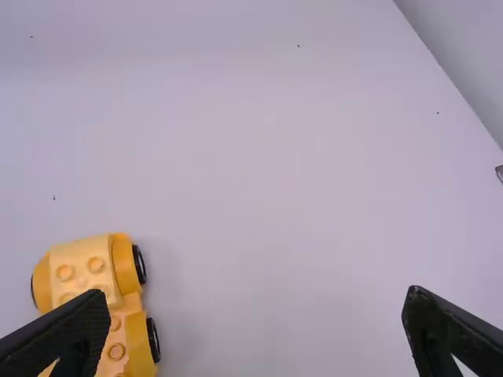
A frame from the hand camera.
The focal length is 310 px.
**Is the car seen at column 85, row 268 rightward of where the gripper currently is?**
No.

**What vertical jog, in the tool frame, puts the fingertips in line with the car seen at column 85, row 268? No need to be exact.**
41 millimeters down.

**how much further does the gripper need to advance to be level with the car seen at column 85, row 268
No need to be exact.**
65 millimeters.

